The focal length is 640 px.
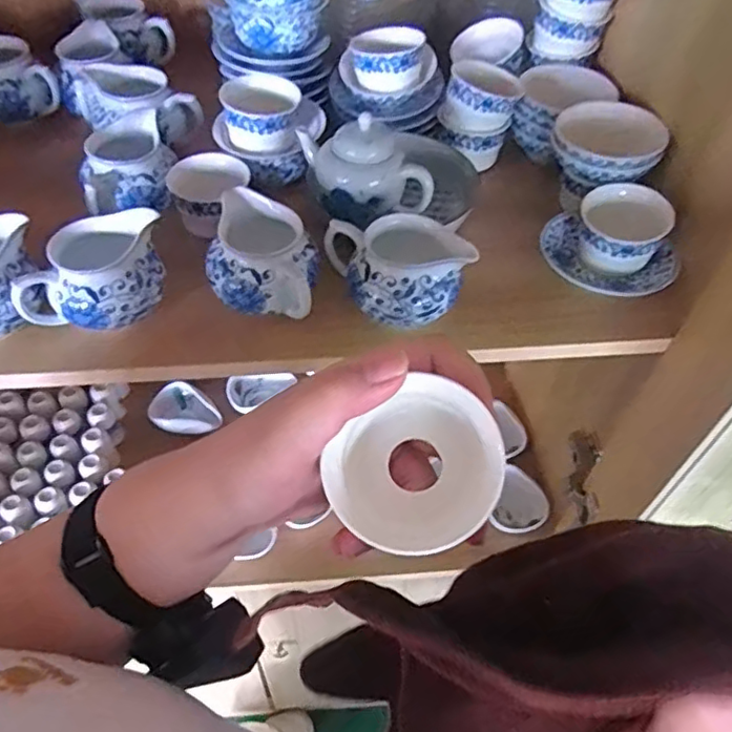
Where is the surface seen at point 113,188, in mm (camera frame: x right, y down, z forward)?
(-200, -138, 510)

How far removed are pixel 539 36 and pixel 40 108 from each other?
47.5 centimetres

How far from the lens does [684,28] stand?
51.6 cm

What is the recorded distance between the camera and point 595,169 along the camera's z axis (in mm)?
512

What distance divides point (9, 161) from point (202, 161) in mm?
238

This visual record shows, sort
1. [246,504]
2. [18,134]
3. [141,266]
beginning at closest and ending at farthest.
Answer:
[246,504], [141,266], [18,134]

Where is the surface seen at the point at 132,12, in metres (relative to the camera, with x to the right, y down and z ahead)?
(-0.241, -0.360, 0.684)

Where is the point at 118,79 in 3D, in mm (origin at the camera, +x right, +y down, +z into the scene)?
(-232, -264, 613)

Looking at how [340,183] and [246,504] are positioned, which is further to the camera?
[340,183]

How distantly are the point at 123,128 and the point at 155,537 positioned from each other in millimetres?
402

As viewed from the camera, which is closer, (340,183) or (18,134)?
(340,183)

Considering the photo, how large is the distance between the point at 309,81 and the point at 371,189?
0.177 m

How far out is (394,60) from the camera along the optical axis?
1.868 feet

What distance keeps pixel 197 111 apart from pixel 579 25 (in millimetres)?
345

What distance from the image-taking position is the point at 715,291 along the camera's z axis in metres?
0.438

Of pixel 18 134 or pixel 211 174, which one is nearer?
pixel 211 174

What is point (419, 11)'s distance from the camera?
671mm

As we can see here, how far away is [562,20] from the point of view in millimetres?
605

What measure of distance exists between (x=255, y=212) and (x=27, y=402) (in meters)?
0.512

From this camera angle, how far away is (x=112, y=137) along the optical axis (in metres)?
0.537

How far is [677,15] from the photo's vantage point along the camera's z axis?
523 mm

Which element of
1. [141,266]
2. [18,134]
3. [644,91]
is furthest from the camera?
[18,134]

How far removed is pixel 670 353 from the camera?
1.577 ft
